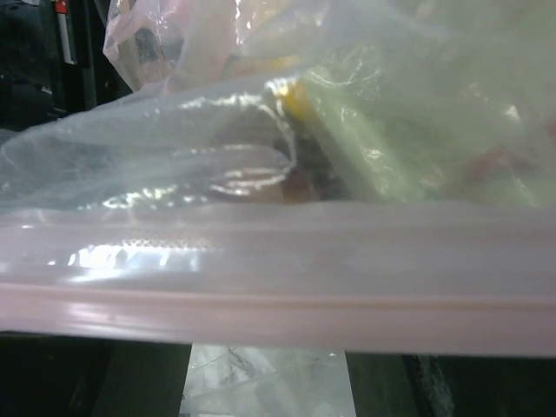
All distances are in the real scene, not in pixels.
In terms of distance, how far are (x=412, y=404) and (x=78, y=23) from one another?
259mm

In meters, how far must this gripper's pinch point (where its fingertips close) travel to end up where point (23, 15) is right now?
0.24

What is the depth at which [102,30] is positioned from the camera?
22.0 centimetres

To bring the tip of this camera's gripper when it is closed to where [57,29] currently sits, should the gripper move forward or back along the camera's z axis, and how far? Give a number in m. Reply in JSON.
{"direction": "forward", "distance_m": 0.061}

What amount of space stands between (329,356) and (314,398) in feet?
0.09

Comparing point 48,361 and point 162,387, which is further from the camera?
point 162,387

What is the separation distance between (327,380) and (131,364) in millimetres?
141

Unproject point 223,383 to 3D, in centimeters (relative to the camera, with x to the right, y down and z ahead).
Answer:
(-3.9, 11.9, 23.3)

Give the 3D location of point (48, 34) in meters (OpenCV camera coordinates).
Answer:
(-0.146, -0.111, 0.212)

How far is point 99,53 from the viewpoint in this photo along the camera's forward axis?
0.22 m

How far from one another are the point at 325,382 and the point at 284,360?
0.03m

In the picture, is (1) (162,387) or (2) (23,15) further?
(2) (23,15)

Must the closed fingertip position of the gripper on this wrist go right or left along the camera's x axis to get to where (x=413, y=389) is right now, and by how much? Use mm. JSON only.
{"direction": "right", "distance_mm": 29}

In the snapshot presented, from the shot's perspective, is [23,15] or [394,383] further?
[23,15]

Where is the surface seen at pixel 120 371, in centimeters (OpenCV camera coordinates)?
(-3.2, 3.2, 6.8)

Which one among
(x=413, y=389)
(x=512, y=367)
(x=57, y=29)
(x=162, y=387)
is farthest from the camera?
(x=57, y=29)

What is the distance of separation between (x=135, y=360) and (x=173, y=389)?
0.101 ft

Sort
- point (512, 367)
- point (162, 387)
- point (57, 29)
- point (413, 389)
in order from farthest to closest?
point (57, 29) → point (162, 387) → point (413, 389) → point (512, 367)

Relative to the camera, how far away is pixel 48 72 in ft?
0.76

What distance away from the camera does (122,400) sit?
2.75 inches

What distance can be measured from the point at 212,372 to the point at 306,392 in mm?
79

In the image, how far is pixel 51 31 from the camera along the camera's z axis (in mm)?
210

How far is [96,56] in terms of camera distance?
8.78 inches

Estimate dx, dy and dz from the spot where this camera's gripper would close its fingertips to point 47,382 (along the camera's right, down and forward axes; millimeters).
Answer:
(-30, 7, -97)

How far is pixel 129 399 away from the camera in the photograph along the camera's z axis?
72 mm

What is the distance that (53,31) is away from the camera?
0.21 meters

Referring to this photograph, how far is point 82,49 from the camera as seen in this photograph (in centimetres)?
21.7
